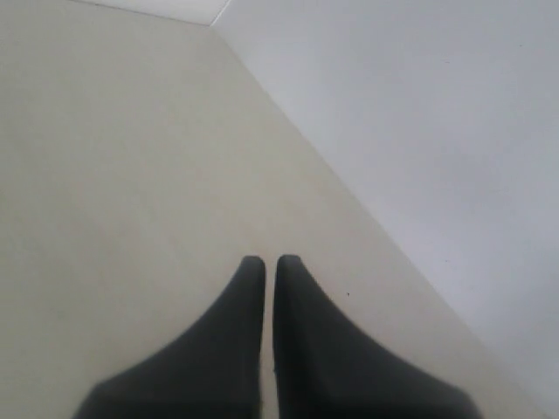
Please compare the point at column 78, row 299 and the point at column 476, row 96 and say which is nearer to the camera.
=> Of the point at column 78, row 299 and the point at column 476, row 96, the camera is closer to the point at column 78, row 299.
Find the depth of the point at column 481, row 376. Answer in cm. Roughly is fine.
=> Seen from the camera, the point at column 481, row 376 lies at a depth of 59 cm.
What's the range from the camera to the point at column 307, row 311, in cm? Roughly is fine.
=> From the viewpoint of this photo, the point at column 307, row 311 is 9 cm away.
Does the point at column 238, row 35 appear closer to the camera than the point at column 256, row 288 in this picture?
=> no
Find the depth of the point at column 306, row 278. Answer in cm. Roughly is fine.
=> The photo places the point at column 306, row 278 at a depth of 10 cm.
